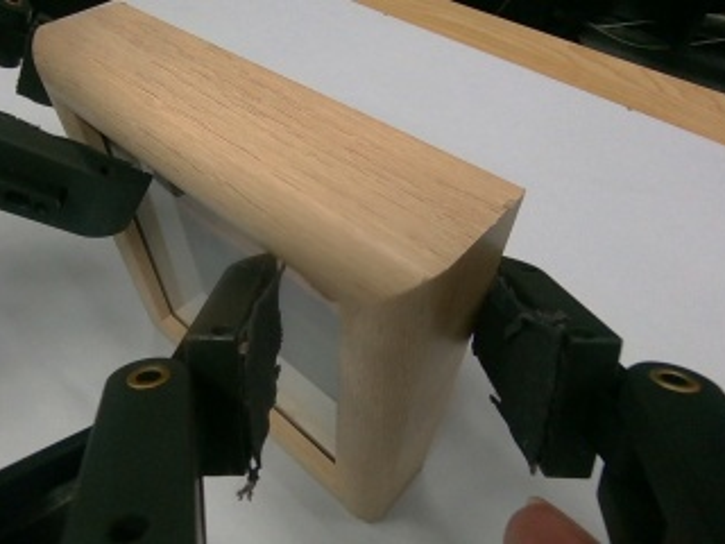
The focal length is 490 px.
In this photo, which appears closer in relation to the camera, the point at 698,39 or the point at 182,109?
the point at 182,109

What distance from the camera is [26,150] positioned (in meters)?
0.11

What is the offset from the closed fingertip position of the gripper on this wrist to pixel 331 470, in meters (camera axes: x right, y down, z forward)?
(-0.011, 0.053, 0.034)

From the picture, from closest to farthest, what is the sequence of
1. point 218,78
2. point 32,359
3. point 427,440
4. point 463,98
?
point 218,78 < point 427,440 < point 32,359 < point 463,98

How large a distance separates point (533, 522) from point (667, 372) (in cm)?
9.6

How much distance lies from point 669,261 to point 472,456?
13.5cm

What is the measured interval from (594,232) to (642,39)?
1659 millimetres

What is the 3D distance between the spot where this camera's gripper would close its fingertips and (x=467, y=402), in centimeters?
9.2

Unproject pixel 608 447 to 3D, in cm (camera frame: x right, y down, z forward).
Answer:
(3.5, 2.5, 7.2)

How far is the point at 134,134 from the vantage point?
0.343 ft

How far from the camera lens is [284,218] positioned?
0.07 meters

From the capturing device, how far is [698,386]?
0.07 m

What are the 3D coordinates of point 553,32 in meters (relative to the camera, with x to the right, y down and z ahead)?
(0.549, -0.689, 1.449)

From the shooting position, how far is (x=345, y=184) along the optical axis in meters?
0.08

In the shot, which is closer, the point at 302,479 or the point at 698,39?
the point at 302,479

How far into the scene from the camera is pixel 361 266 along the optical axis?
0.221 ft

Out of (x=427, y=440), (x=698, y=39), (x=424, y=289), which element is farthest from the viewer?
(x=698, y=39)

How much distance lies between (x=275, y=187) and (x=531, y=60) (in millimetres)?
378

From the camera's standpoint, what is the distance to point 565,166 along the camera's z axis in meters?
0.28

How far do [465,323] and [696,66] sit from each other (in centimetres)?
176.9

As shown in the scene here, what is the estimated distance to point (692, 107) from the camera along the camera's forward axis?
0.35 metres

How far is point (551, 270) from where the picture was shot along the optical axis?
0.745 ft

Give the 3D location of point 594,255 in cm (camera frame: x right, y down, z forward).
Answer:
(10.6, -0.8, 23.4)

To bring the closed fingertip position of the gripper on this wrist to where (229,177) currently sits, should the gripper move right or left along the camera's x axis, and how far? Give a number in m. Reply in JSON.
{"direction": "left", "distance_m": 0.023}

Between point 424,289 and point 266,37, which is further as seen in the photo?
point 266,37

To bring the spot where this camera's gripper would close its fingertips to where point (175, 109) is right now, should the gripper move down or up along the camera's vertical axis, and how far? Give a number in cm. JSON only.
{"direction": "up", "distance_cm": 4.1}

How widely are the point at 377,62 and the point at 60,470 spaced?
0.34m
